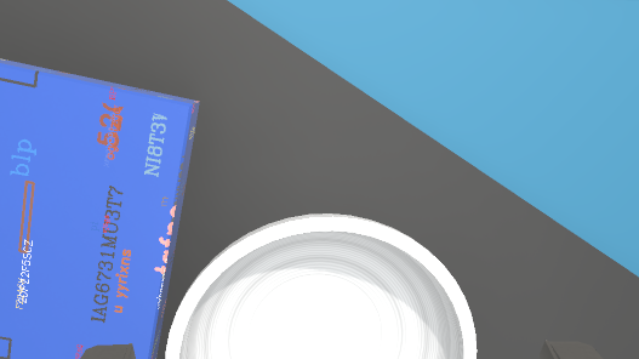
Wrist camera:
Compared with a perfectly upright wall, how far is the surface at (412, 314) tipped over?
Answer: approximately 60 deg
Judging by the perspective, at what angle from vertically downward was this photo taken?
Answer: approximately 12 deg
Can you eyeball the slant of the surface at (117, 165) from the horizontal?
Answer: approximately 0 deg
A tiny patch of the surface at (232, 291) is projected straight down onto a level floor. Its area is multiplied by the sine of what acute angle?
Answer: approximately 59 deg
